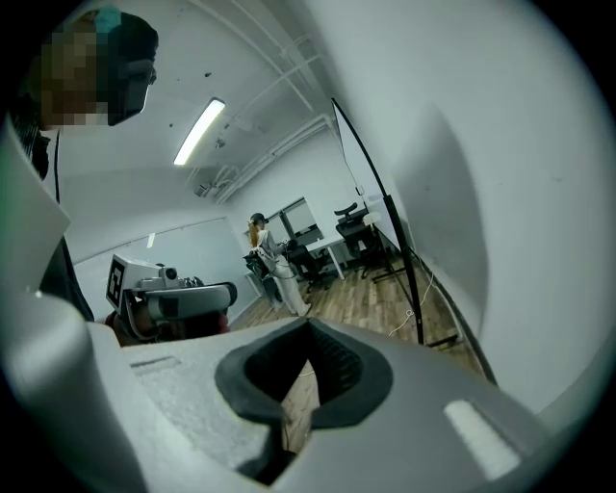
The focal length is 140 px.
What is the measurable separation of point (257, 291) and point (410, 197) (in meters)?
4.23

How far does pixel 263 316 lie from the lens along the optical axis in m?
2.98

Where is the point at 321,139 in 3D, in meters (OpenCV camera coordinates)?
(0.302, -2.411, 2.823)

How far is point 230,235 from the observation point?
389.6 cm

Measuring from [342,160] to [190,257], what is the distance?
4.03 m

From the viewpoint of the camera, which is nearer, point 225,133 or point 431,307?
point 431,307

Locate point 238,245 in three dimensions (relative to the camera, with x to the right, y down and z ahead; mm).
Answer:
(-2074, -42, 4046)

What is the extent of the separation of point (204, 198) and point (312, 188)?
2933mm

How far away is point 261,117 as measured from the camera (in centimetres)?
218.6

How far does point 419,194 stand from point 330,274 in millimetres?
2772

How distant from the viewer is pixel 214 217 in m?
3.56

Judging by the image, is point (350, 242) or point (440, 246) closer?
point (440, 246)

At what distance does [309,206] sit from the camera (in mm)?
3361

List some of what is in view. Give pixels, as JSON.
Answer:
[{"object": "whiteboard", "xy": [362, 166]}]

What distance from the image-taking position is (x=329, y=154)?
2886mm

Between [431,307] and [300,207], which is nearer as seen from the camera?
[431,307]

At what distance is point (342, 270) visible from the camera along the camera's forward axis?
3.40 m

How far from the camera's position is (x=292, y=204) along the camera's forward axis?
3525 mm
